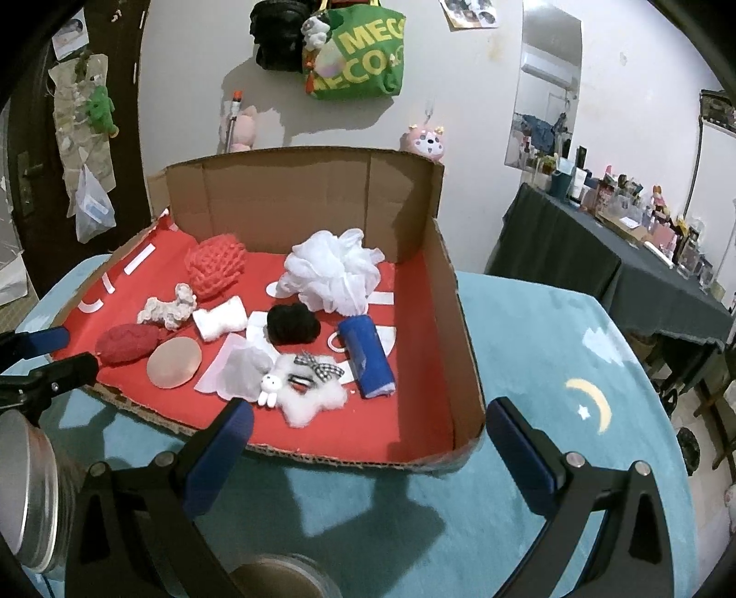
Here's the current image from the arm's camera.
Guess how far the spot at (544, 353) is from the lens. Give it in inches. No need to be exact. 10 inches
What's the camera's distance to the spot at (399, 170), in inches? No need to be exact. 11 inches
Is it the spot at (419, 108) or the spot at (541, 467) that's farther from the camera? the spot at (419, 108)
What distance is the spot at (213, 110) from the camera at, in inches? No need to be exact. 32 inches
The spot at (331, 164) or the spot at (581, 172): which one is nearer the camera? the spot at (331, 164)
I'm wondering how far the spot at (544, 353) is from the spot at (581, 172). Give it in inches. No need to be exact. 40 inches
